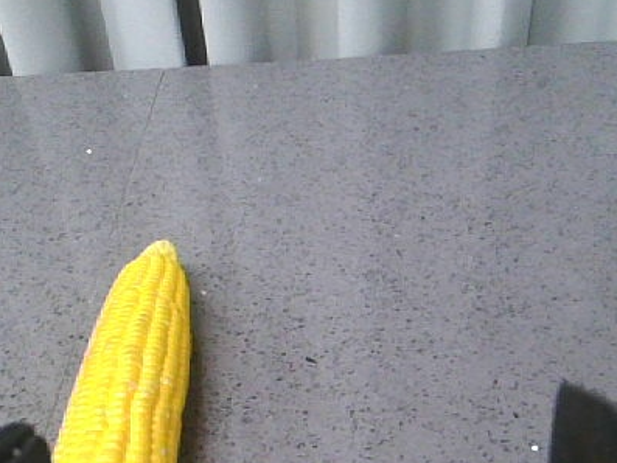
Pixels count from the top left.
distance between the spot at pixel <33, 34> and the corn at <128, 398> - 18.2 inches
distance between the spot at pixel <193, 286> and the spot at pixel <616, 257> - 9.3 inches
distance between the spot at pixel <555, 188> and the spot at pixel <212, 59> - 13.0 inches
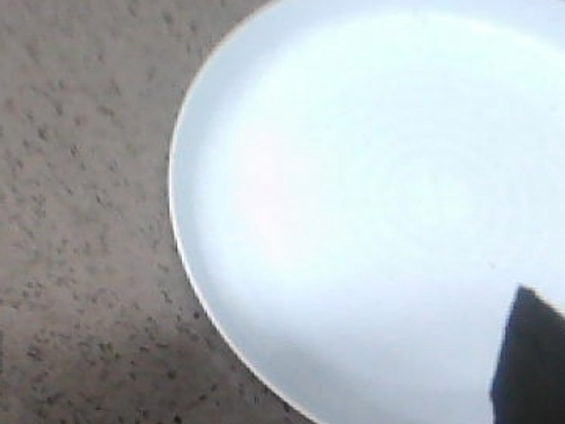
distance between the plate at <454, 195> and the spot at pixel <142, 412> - 4.9 inches
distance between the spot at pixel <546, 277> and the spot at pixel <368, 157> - 2.8 inches
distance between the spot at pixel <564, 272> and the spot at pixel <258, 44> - 5.0 inches
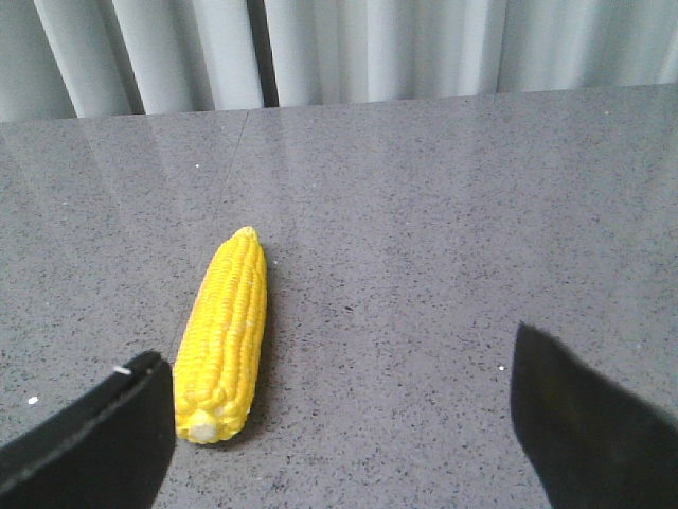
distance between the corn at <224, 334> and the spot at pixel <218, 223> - 7.5 inches
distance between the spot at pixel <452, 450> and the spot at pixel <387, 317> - 4.1 inches
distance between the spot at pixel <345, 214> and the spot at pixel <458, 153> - 6.1 inches
